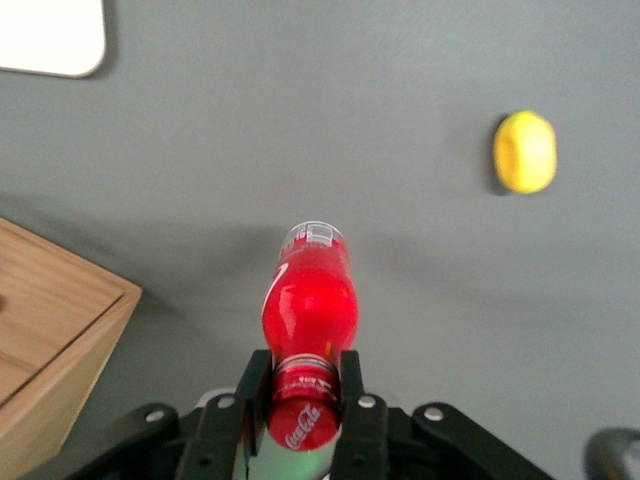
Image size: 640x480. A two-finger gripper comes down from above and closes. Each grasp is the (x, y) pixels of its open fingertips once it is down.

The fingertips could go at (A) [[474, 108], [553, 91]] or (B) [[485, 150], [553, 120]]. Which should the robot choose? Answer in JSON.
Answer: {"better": "B", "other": "misses"}

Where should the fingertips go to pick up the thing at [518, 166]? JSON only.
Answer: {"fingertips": [[484, 177], [555, 127]]}

